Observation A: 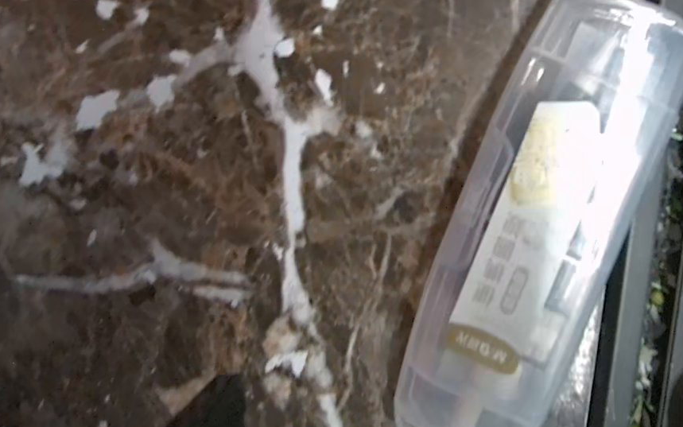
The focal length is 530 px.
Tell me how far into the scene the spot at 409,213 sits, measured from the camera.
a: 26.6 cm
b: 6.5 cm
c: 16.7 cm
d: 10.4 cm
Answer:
c: 16.7 cm
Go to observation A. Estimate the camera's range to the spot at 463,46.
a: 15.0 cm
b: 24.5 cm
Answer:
a: 15.0 cm
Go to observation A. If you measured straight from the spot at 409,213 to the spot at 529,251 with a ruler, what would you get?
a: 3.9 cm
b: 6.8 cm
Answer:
a: 3.9 cm
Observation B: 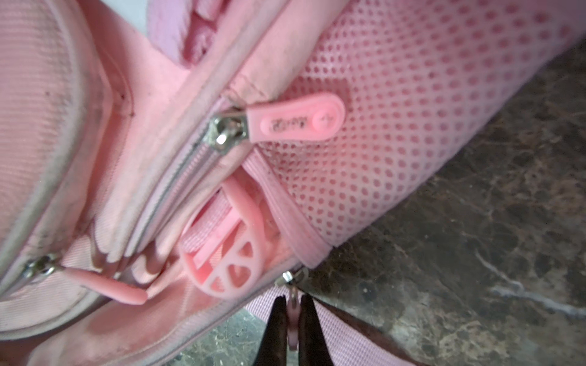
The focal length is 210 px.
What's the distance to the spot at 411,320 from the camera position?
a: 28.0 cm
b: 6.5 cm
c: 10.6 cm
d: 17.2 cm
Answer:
c: 10.6 cm
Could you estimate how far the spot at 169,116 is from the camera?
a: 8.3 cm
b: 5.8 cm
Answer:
b: 5.8 cm
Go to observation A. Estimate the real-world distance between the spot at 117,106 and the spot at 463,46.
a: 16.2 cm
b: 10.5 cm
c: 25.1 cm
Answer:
b: 10.5 cm
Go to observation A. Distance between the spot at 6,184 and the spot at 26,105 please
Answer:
2.4 cm
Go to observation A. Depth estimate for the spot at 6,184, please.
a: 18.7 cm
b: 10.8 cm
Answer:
a: 18.7 cm
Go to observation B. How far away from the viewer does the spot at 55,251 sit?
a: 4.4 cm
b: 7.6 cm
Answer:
b: 7.6 cm
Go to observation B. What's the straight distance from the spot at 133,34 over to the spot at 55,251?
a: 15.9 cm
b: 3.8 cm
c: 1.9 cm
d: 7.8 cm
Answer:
d: 7.8 cm
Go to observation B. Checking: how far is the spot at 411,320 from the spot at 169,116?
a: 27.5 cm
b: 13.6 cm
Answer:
b: 13.6 cm
